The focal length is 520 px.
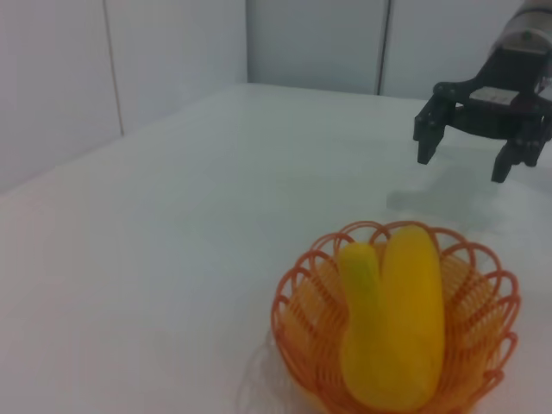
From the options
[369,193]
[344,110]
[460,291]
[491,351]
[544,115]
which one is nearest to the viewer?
[491,351]

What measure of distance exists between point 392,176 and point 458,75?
0.377 meters

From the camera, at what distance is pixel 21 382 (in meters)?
0.306

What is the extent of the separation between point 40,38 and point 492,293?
1.598 feet

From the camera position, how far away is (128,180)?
0.566 meters

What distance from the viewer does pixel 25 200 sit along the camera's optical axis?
52.5 centimetres

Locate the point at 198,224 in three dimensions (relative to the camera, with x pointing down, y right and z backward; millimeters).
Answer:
(14, -64, -474)

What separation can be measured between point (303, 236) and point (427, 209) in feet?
0.424

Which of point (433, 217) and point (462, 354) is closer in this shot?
point (462, 354)

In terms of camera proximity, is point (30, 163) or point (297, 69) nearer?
point (30, 163)

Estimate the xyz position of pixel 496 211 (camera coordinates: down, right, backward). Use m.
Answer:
(0.002, 0.208, -0.487)

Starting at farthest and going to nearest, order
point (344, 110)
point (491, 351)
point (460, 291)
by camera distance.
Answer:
1. point (344, 110)
2. point (460, 291)
3. point (491, 351)

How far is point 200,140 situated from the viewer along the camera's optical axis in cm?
68.4

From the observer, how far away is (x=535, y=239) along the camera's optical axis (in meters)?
0.442

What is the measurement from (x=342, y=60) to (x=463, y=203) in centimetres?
47.7

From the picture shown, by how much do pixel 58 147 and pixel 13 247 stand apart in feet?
0.593

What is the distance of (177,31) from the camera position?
0.755 meters

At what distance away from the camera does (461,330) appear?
312 mm

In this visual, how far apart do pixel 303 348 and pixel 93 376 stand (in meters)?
0.124

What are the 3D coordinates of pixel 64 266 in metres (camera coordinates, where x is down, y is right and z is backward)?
(0.045, -0.162, -0.417)

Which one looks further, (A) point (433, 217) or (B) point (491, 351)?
(A) point (433, 217)

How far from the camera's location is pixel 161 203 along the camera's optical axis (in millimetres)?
514

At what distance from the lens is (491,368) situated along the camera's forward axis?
0.273 m
